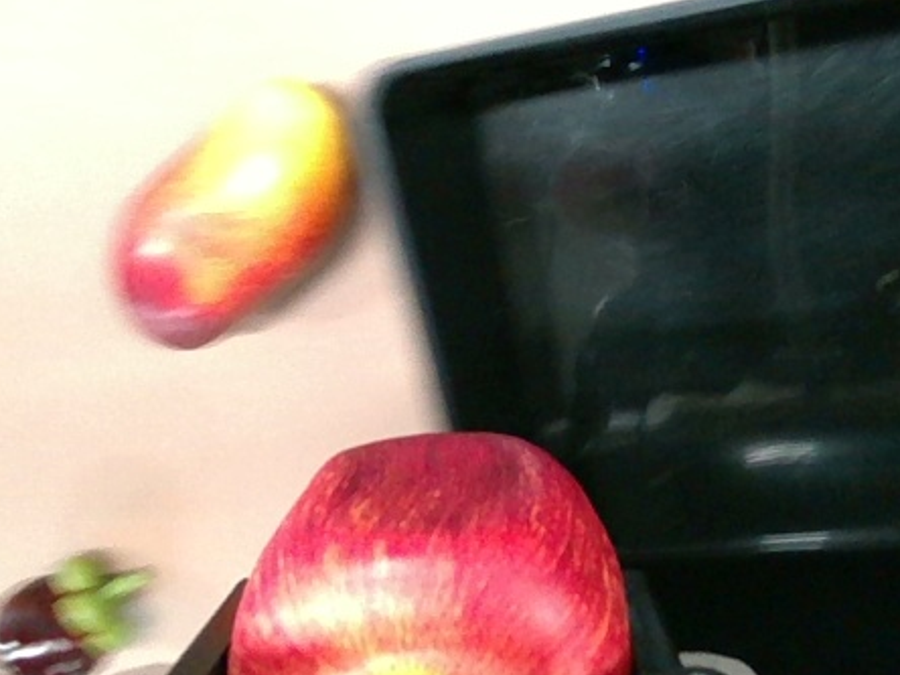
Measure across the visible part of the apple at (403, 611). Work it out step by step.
True size ≈ 6.2 cm
Endpoints: (238, 611), (627, 611)
Apparent size = 627 - 238 = 389 px
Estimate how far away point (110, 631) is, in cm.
40.4
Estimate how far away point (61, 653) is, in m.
0.386
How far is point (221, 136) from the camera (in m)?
0.278
